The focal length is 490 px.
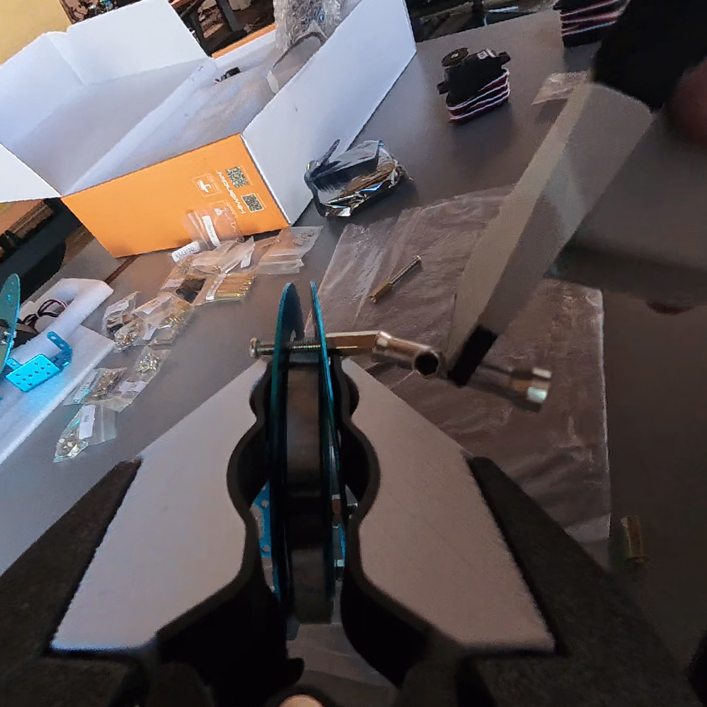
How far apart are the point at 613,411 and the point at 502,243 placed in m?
0.131

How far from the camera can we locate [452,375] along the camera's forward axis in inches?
5.00

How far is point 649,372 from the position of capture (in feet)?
0.728

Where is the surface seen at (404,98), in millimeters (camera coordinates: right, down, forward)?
(50, -255, 545)

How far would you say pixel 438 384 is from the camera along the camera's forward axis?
0.261m

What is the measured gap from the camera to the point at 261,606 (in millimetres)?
75

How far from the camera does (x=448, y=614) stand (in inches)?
2.54

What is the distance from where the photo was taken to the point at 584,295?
265 millimetres

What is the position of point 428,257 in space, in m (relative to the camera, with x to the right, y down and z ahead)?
(0.048, -0.060, 0.340)

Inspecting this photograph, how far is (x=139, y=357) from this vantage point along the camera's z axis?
1.312 feet

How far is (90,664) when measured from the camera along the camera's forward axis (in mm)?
54

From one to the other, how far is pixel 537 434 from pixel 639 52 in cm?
15.1

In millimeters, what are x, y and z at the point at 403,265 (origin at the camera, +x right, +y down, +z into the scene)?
(32, -56, 343)

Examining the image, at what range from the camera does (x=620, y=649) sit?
0.205ft
